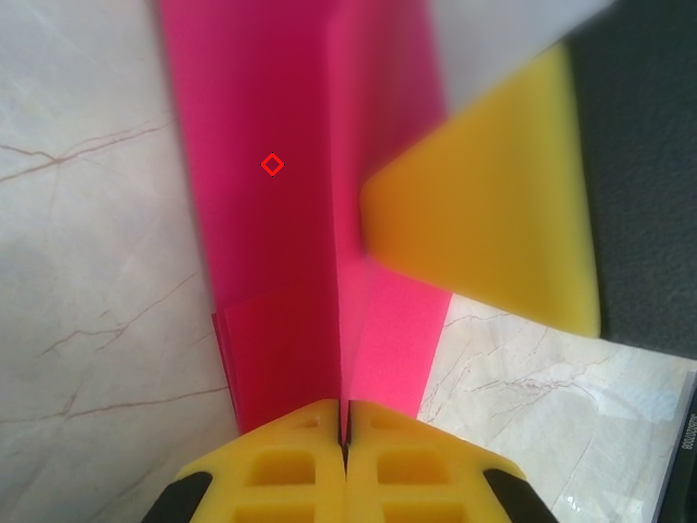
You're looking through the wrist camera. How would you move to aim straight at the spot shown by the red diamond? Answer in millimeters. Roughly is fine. left: 16 / up: 51
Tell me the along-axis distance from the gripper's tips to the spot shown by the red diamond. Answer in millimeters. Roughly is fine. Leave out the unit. 24
